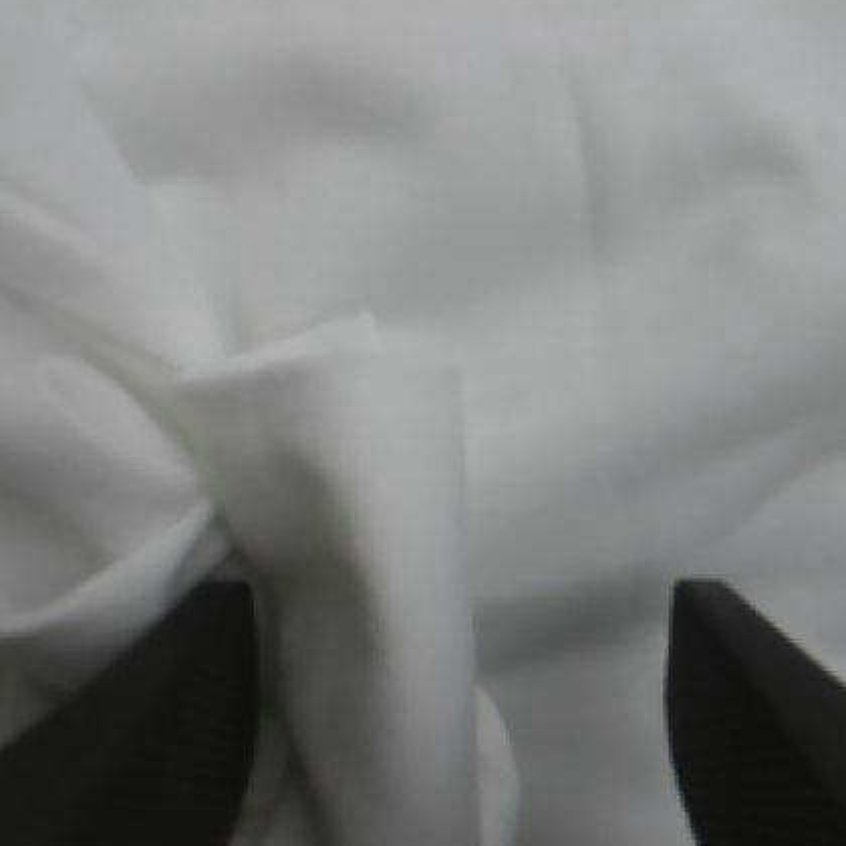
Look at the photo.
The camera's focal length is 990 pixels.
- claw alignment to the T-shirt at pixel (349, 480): Left: 0.6 inches, then up: 0.7 inches.
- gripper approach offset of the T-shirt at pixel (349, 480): 0.4 inches.
